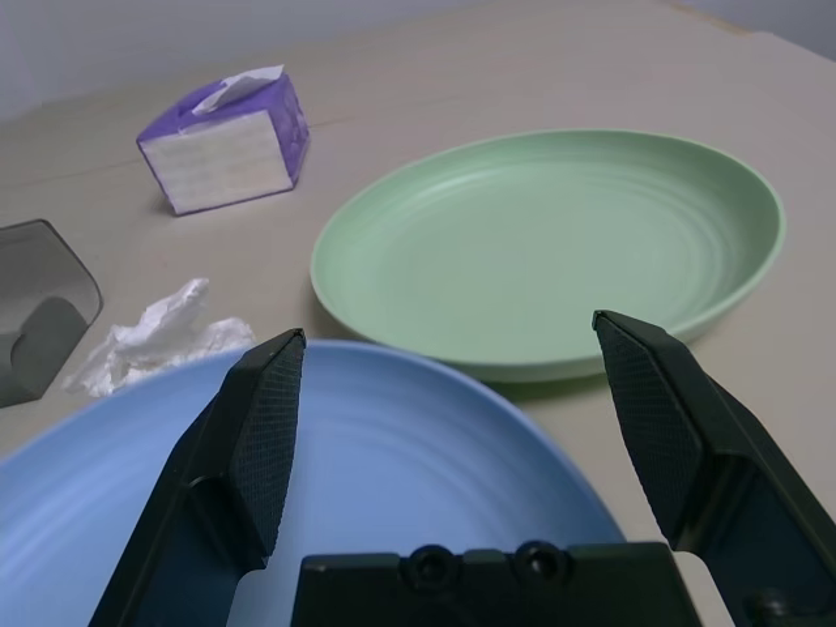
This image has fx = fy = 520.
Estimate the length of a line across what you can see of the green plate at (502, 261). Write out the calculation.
Physical size ~ 19.0 cm
Edge pixels: (314, 286), (784, 225)
Apparent size = sqrt((784 - 314)**2 + (286 - 225)**2) = 474 px
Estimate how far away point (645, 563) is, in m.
0.06
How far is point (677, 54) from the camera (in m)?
0.45
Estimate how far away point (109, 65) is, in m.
0.85
